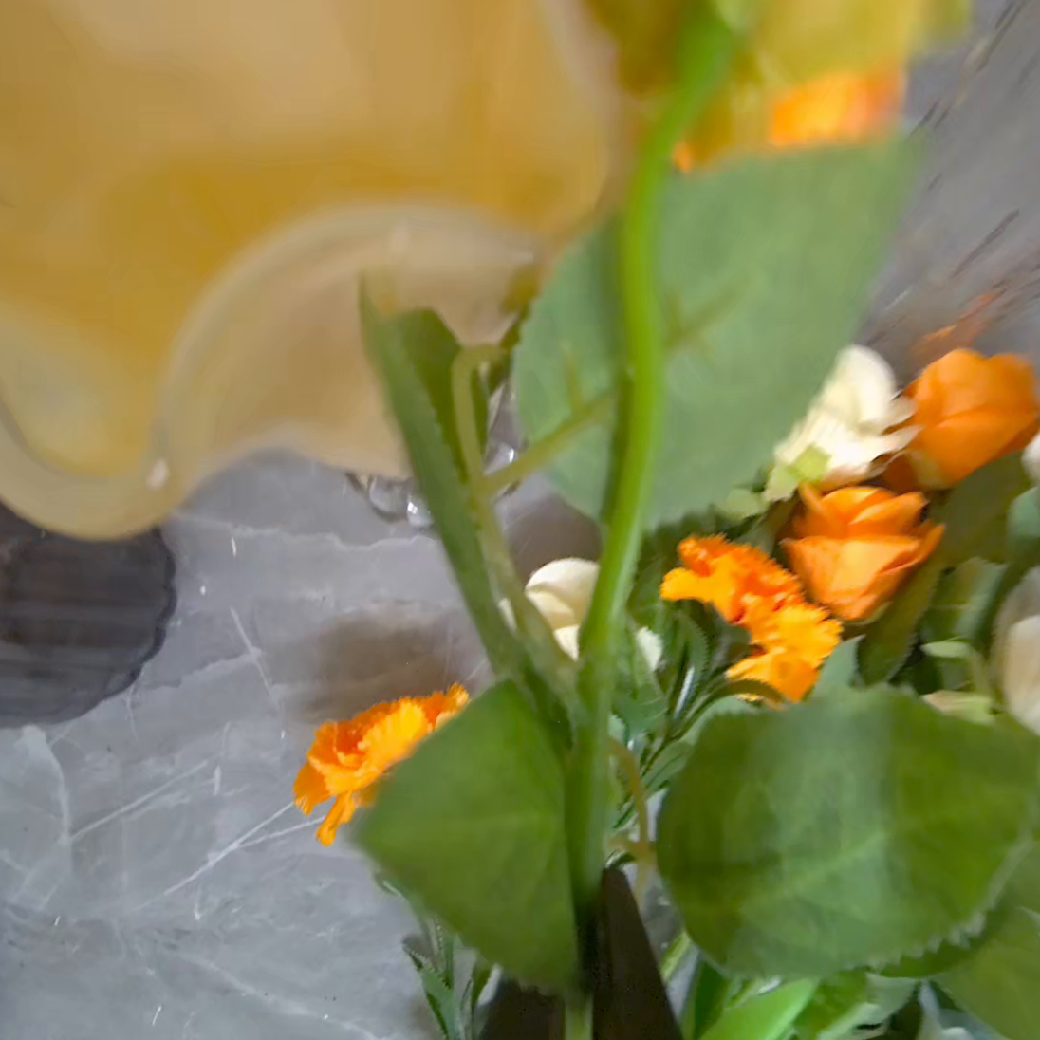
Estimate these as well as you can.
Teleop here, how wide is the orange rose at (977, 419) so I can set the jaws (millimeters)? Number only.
58

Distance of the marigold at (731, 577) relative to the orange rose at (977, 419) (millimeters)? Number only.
130

